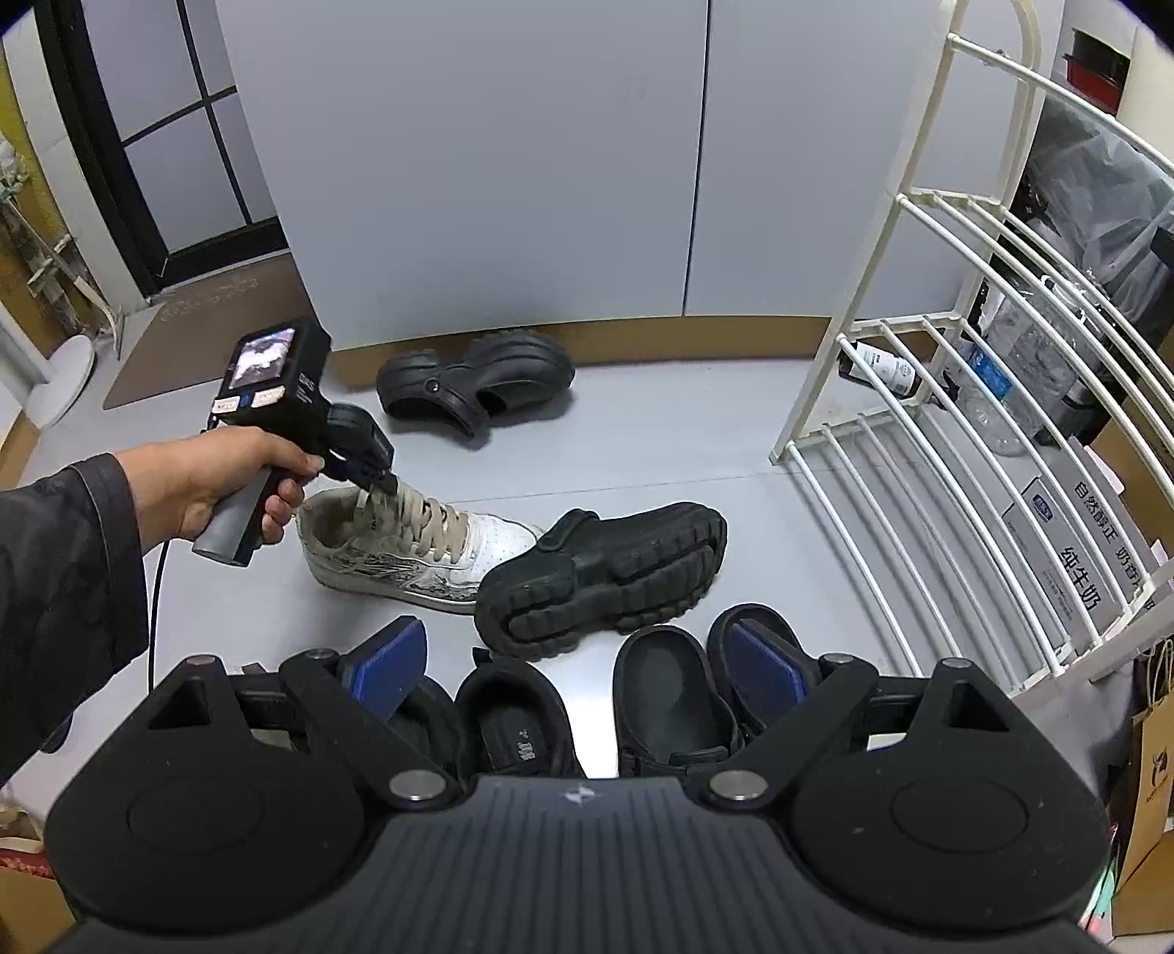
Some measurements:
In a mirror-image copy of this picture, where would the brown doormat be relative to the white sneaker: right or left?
Right.
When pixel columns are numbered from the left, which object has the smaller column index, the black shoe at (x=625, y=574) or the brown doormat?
The brown doormat.
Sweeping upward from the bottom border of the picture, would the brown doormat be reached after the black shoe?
Yes.
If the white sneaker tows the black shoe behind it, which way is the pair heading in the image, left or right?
Left.
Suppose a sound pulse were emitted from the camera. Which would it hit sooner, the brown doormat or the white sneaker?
The white sneaker.
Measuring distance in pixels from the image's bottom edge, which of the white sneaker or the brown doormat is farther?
The brown doormat.
